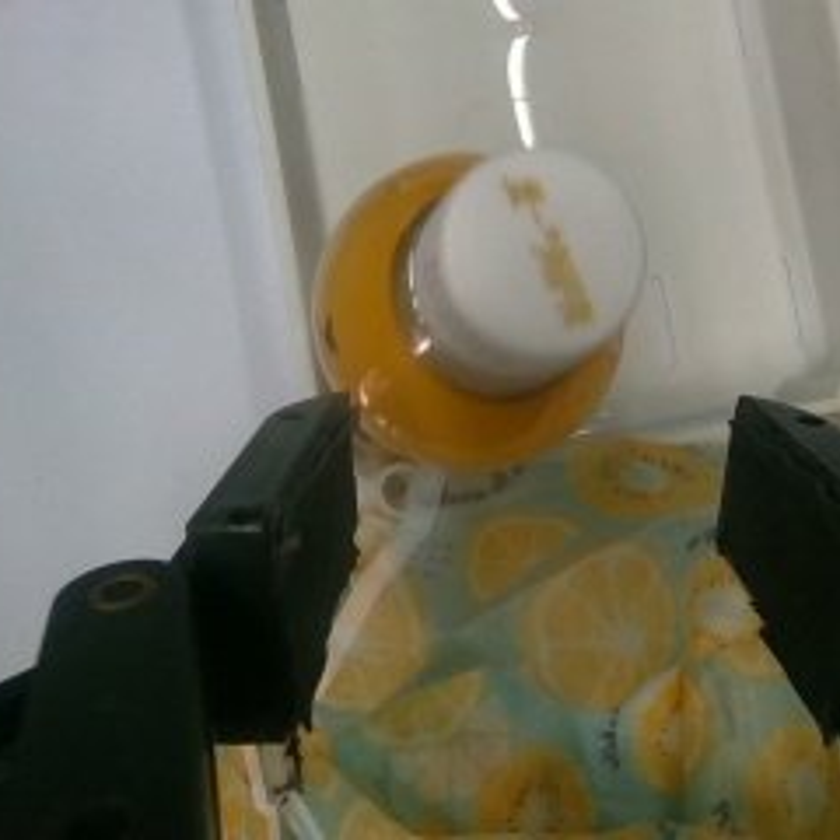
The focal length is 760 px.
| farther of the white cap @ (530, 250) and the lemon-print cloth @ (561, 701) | the lemon-print cloth |
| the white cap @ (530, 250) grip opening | 3.6 centimeters |
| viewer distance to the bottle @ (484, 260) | 9.8 centimeters |
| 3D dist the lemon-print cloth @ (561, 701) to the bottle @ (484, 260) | 12.1 centimeters |
